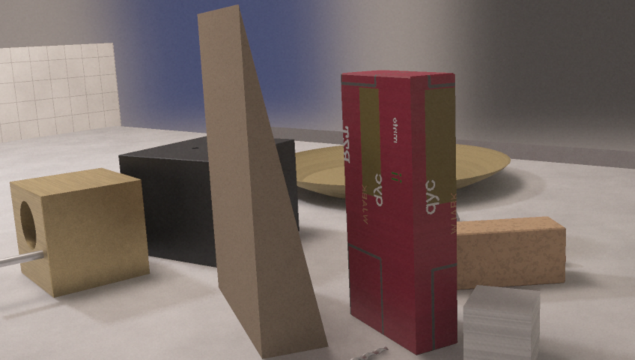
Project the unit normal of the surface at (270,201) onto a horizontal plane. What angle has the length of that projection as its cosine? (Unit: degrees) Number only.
0
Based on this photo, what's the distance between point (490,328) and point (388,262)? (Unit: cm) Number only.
6
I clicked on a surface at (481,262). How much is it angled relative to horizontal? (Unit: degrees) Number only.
90
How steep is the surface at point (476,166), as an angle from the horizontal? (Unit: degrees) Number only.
25
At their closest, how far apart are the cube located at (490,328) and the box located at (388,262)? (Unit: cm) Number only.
1
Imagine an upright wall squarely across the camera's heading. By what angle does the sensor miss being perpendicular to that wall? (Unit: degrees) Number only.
79
